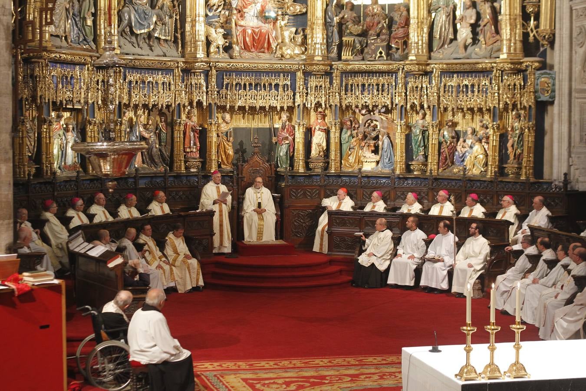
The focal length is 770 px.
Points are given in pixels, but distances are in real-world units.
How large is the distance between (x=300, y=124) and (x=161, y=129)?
3160mm

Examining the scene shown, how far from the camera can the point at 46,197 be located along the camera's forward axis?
47.0 ft

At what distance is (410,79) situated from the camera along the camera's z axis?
17.5 metres

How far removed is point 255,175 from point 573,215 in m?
6.79

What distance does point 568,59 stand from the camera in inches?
624

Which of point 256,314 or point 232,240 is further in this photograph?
point 232,240

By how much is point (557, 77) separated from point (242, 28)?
6.98 meters

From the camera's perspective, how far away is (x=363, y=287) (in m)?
15.0

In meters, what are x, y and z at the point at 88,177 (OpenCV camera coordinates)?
(-4.05, -0.35, 15.32)

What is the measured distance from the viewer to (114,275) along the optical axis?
10.8m

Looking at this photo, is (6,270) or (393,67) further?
(393,67)

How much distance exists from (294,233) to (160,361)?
9.54 metres

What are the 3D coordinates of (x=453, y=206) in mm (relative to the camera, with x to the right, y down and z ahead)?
(3017, 208, 14500)

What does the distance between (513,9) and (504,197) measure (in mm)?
4059

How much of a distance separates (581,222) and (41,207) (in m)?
9.82

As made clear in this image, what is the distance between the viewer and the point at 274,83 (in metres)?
17.8

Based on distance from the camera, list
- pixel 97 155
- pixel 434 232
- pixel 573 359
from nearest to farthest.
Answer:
pixel 573 359
pixel 97 155
pixel 434 232

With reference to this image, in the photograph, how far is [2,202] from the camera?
29.1ft

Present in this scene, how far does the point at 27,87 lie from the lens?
14.0 m

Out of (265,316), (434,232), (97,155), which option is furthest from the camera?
(434,232)

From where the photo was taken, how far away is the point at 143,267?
43.8 feet

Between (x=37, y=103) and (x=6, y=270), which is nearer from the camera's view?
(x=6, y=270)

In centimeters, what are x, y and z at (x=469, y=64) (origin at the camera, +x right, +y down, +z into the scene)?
(385, -285, 1686)
